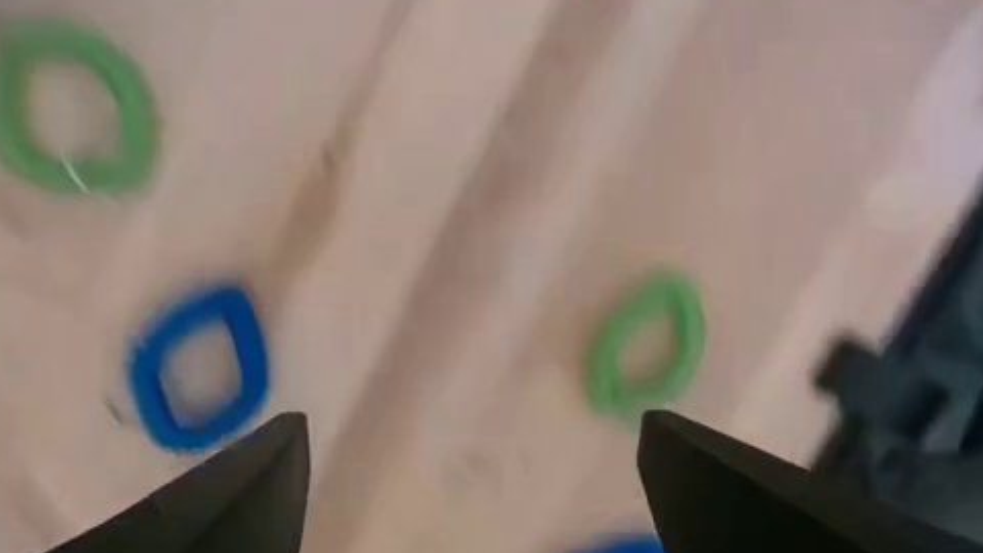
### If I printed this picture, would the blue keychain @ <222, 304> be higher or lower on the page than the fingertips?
Higher

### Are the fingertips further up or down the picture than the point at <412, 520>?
Up

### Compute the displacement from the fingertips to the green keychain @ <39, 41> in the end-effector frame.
Left: 12 cm; up: 7 cm; forward: 12 cm

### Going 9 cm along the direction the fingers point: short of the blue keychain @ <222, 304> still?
Yep

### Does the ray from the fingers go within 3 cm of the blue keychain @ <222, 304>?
Nope

